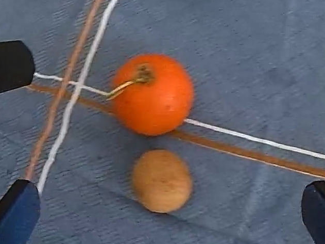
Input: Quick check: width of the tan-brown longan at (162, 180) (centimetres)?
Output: Maybe 2.5 centimetres.
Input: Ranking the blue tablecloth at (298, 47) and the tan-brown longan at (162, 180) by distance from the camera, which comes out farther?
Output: The blue tablecloth is farther.
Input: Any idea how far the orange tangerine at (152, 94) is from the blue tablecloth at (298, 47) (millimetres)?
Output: Looks like 75 millimetres.
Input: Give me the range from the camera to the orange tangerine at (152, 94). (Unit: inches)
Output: Somewhere near 4.9 inches.
